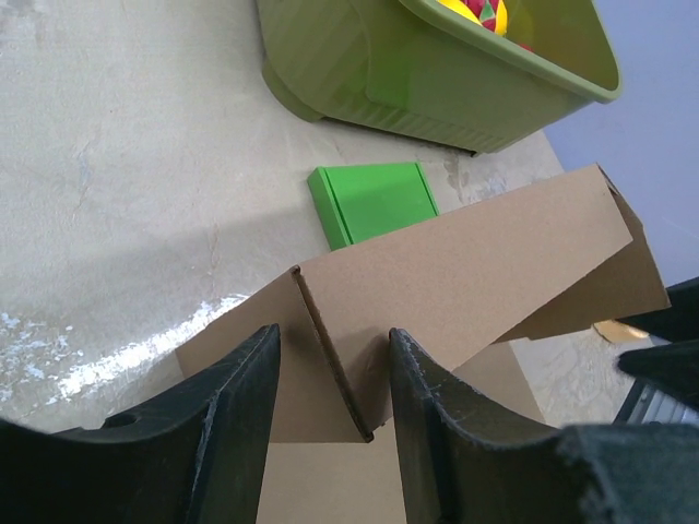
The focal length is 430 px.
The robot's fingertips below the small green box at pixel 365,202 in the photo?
yes

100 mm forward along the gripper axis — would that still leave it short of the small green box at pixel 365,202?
yes

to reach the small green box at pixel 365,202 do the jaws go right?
yes

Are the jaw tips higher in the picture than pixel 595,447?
yes

